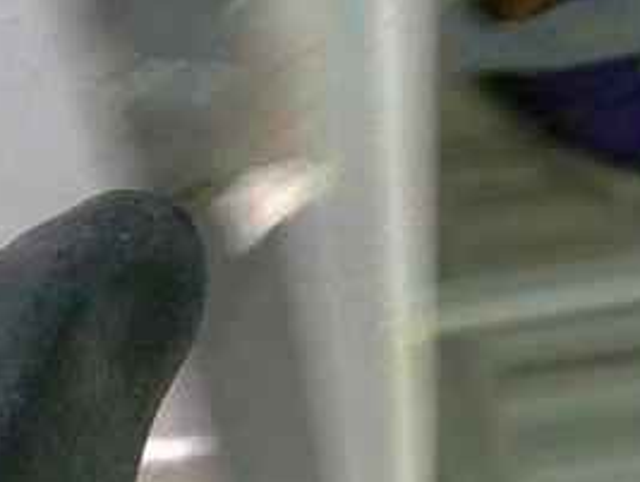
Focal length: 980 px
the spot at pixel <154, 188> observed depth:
10.3 centimetres
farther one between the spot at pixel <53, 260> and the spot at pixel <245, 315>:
the spot at pixel <245, 315>
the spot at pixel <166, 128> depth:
9.5 centimetres
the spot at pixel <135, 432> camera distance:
9.5 centimetres
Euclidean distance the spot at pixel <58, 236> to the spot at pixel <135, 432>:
2.0 centimetres
